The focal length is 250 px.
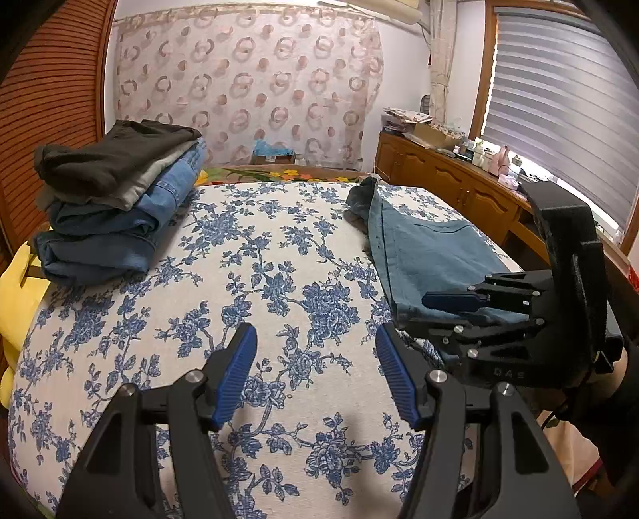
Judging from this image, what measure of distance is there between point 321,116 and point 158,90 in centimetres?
138.9

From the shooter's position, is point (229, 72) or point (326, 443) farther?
point (229, 72)

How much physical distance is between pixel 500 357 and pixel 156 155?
33.3 centimetres

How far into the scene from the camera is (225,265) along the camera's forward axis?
0.230 metres

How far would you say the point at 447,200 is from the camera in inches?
56.67

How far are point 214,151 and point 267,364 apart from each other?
2.044 m

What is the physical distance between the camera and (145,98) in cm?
122.2

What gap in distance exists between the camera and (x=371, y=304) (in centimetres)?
21.5

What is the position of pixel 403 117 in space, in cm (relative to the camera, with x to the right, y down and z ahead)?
(70.6, -121.8, 167.8)

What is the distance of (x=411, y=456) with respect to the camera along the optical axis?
111 millimetres

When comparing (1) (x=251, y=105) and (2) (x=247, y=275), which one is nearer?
(2) (x=247, y=275)

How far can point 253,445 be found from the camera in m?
0.111

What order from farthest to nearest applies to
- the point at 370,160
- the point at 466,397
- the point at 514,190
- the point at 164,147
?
the point at 370,160
the point at 514,190
the point at 164,147
the point at 466,397

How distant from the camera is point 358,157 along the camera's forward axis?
209.7cm

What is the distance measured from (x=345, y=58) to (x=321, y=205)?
1987 millimetres

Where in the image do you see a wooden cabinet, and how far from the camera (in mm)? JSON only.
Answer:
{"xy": [451, 188], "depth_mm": 1382}

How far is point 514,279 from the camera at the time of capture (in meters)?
0.166

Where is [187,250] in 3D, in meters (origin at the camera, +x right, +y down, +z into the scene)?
(-0.141, -0.016, 0.240)
